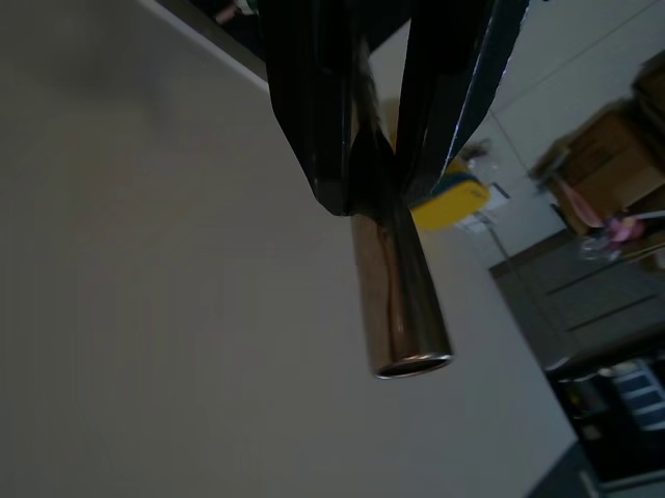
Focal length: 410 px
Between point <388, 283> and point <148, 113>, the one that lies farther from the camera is point <148, 113>.
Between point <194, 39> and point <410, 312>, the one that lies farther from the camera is point <194, 39>.
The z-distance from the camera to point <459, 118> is 74 mm.
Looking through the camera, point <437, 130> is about 77 mm away.
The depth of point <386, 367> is 80 mm.
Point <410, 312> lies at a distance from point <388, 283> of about 7 mm.
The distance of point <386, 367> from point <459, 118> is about 49 mm.
